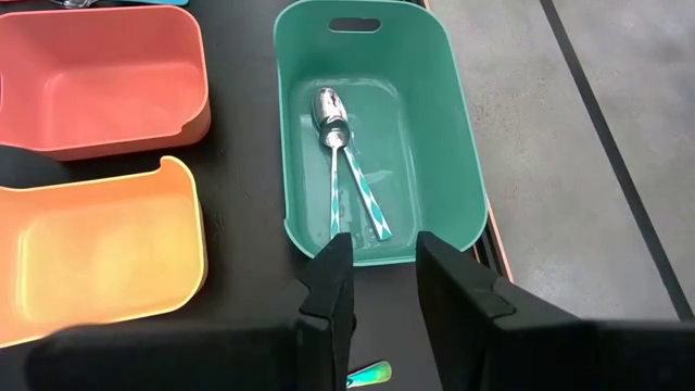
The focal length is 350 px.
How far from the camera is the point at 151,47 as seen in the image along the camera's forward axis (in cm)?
42.4

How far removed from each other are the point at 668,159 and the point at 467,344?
6.893 feet

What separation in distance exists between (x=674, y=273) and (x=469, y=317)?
75.66 inches

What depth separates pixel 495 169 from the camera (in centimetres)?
142.3

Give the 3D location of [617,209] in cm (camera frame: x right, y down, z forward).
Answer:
(113.7, 5.2, 146.9)

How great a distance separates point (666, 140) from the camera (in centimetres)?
161.8

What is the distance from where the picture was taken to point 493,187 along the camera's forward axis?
1397 mm

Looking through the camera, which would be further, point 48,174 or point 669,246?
point 669,246

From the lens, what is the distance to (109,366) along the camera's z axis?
0.04 meters

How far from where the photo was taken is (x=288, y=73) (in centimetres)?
42.4

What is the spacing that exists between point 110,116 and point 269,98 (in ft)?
0.62

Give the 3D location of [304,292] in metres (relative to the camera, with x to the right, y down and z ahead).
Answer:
(-0.008, 0.018, 0.068)

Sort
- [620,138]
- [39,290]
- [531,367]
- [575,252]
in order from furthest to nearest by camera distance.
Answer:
1. [620,138]
2. [575,252]
3. [39,290]
4. [531,367]

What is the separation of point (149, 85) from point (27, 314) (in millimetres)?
276

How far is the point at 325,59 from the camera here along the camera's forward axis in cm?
44.8

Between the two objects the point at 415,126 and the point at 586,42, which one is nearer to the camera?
the point at 415,126

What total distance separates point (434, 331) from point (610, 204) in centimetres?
175.9

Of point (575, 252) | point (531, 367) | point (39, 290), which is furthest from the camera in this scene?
point (575, 252)

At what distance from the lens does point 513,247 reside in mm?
1339

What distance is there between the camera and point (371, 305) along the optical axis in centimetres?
40.3

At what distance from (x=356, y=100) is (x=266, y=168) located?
152mm

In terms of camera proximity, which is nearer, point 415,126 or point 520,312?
point 520,312

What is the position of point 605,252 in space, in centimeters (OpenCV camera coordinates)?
(103.8, 22.4, 140.3)
